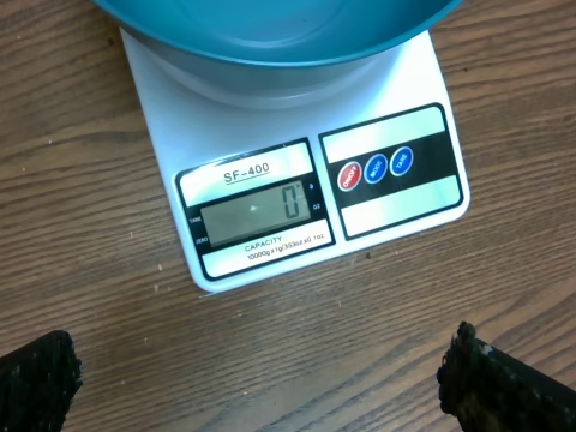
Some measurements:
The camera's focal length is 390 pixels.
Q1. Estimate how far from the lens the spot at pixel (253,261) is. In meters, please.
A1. 0.194 meters

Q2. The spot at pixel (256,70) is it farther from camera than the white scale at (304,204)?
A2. nope

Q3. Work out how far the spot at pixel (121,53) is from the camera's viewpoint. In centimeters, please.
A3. 20.5 centimeters

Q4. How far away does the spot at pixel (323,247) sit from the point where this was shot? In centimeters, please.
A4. 20.0 centimeters

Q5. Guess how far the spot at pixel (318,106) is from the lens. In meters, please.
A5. 0.196 meters

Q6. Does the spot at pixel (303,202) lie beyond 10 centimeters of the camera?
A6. yep

